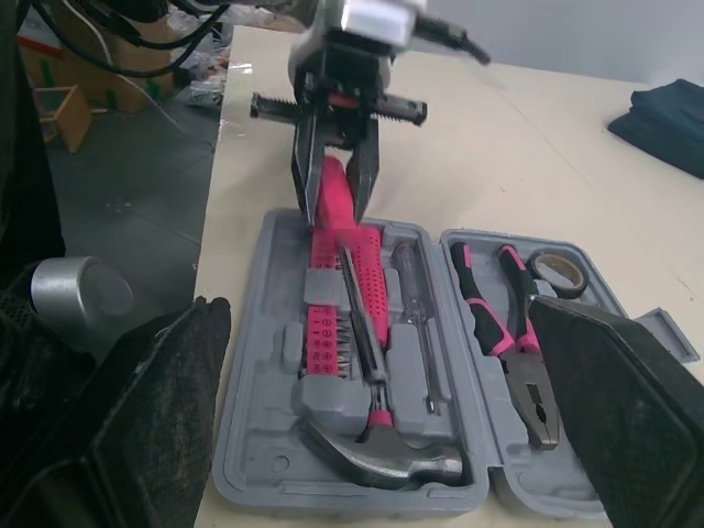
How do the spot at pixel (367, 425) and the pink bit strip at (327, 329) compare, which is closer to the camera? spot at pixel (367, 425)
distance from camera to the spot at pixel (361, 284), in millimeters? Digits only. 252
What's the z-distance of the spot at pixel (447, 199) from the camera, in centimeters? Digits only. 38.1
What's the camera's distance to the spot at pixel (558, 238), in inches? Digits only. 14.6
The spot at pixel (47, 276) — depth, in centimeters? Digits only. 34.7
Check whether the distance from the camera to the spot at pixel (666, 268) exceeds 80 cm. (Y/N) N
